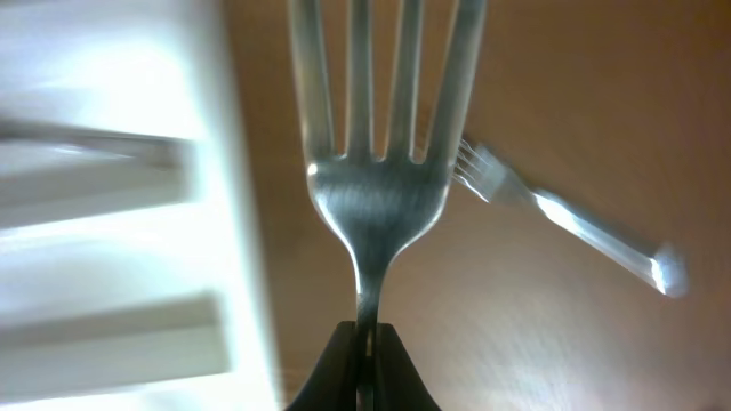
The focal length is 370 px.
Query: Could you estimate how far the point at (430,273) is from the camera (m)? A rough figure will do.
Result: 0.26 m
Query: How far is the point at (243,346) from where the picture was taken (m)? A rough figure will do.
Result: 0.27 m
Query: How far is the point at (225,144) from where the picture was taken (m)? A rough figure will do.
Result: 0.25 m
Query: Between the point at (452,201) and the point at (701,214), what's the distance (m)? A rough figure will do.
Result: 0.17 m
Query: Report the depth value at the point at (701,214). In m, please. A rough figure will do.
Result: 0.25 m
